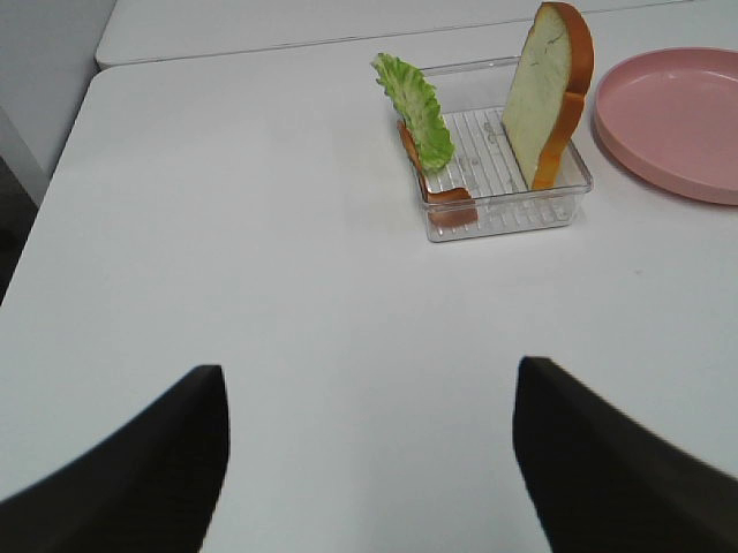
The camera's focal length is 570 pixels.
camera to the spot at (50, 17) distance pls
=> 615 millimeters, roughly.
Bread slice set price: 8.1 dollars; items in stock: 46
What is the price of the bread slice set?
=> The bread slice set costs 8.1 dollars.
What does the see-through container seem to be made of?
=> It seems to be made of clear plastic.
Tell me the distance from the viewpoint to the lettuce at pixel (416, 111).
=> Roughly 511 millimeters from the viewpoint.
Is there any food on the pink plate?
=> No, the part of the pink plate that can be seen is empty.
Please determine whether the spot at (112, 476) is closer to the camera than the spot at (279, 295). True or false?
=> true
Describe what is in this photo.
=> A mostly empty white tabletop has a clear container near its far edge, holding a slice of bread, a piece of leafy green lettuce and some brownish items. To the right of it is a pink plate, partly cut off by the edge of the photo. Two dark gripper fingers reach in from the bottom corners.
What's the depth of the spot at (452, 245) in this frame?
=> The camera is 471 millimeters from the spot at (452, 245).
